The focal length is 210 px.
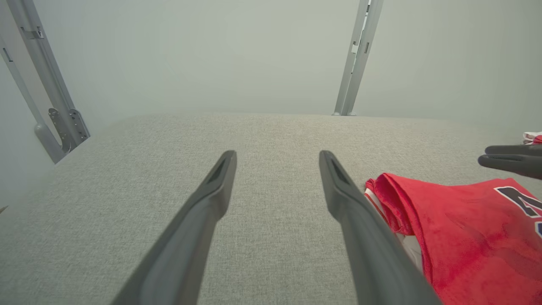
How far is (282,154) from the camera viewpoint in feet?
1.05

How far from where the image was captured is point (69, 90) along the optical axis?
67.8cm

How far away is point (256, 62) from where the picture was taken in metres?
0.69

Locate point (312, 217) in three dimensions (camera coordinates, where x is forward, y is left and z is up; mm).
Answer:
(229, -46, -79)

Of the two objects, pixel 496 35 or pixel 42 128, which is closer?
pixel 42 128

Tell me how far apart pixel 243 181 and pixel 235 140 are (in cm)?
10.4

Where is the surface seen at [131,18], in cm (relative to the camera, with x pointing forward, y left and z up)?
(58.9, 41.4, 37.9)

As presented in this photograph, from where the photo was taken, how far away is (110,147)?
33.3 cm

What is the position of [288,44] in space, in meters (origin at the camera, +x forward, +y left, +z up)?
(0.673, -0.059, 0.335)

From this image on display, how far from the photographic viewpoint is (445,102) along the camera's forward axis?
32.55 inches

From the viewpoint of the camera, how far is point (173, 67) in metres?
0.68

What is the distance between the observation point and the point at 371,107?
828mm

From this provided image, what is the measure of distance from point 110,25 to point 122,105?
261 mm

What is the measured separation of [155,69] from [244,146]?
54.7cm

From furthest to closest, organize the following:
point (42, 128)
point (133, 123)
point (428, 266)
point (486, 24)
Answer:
point (486, 24) > point (42, 128) > point (133, 123) > point (428, 266)

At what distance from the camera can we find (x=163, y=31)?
61.7 cm

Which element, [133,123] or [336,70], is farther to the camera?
[336,70]

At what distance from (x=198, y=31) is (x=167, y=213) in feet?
1.97

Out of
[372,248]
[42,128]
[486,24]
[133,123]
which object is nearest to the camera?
[372,248]

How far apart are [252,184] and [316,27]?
0.60 meters

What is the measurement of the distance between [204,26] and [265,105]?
0.32 meters

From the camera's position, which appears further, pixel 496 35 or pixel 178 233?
pixel 496 35

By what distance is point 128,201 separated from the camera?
0.776ft
